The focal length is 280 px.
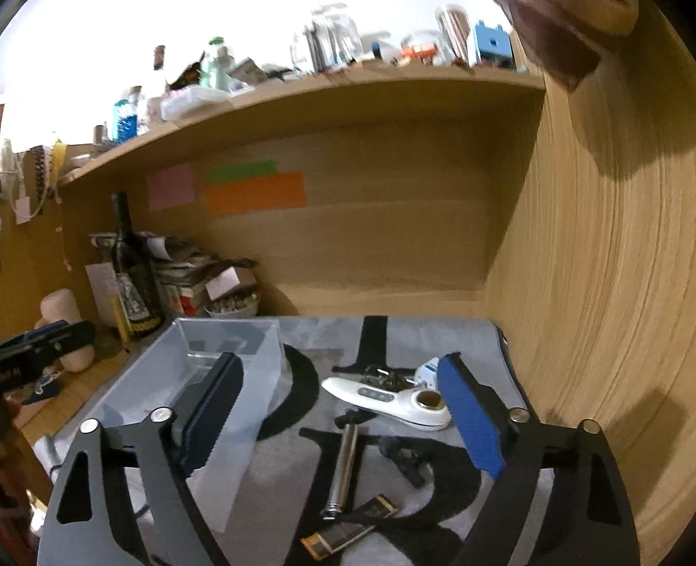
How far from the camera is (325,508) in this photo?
17.3cm

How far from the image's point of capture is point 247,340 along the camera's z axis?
0.361 meters

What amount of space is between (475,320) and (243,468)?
381mm

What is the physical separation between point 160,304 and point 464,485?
1.743ft

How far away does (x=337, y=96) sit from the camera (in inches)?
9.66

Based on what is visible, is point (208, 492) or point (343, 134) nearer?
point (208, 492)

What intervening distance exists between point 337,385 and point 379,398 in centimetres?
5.4

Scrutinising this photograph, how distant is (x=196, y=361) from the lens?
0.369m

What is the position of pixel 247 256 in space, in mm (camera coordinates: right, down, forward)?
(-197, -52, 528)

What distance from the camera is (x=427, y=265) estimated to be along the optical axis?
48.3cm

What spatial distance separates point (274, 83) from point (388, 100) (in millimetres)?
132

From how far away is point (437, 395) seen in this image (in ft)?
0.865

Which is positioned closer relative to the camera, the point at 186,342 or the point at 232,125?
the point at 232,125

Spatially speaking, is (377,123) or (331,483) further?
(377,123)

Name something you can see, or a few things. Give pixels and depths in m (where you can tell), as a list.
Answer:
- black clip (407, 460): 0.221 m
- wooden wall (595, 301)
- empty clear plastic bin (257, 389)
- small white cube (430, 370): 0.298 m
- metal cylinder (343, 467): 0.214 m

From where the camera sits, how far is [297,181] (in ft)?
1.528

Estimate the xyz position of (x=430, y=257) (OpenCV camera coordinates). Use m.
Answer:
(0.146, -0.044, 0.477)

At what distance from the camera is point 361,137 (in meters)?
0.422
